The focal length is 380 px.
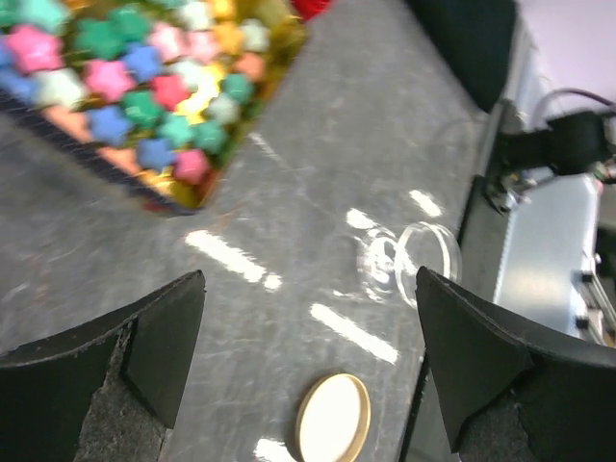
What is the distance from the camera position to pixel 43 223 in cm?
20.7

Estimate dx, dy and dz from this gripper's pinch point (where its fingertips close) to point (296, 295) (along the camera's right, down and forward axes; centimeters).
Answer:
(-1.3, 3.5, 17.2)

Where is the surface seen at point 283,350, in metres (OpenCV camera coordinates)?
(-0.025, 0.097, 0.309)

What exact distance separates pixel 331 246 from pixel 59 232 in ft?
0.698

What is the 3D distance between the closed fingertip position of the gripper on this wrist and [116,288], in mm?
144

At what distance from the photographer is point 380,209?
15.78 inches

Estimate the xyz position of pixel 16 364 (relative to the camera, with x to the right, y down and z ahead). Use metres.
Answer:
(-0.050, 0.022, 0.062)

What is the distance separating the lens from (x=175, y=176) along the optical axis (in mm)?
244

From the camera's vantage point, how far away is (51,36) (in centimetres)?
19.9

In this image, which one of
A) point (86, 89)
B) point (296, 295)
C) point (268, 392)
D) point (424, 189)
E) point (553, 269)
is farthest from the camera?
point (553, 269)

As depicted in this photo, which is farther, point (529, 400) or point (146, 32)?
point (146, 32)

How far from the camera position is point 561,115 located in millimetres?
506

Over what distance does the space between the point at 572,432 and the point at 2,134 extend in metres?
0.261

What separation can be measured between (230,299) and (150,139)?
124mm

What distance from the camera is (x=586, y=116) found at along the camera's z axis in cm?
48.4

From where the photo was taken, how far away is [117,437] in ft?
0.275

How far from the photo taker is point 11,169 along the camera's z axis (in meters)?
0.198

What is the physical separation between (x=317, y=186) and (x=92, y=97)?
187 millimetres

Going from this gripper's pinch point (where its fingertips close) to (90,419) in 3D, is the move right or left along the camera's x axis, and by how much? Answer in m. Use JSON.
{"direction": "left", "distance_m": 0.042}

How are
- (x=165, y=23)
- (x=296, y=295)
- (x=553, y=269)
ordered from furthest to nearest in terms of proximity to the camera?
(x=553, y=269), (x=296, y=295), (x=165, y=23)

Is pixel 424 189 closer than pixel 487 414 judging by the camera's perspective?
No

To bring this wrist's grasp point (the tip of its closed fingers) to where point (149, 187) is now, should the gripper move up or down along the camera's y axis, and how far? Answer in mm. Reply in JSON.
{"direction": "up", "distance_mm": 42}

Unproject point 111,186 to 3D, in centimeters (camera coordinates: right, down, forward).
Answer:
(-11.7, -2.7, 21.6)

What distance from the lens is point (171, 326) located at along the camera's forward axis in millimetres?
114

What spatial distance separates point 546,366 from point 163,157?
0.227 m

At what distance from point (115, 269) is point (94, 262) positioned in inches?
0.48
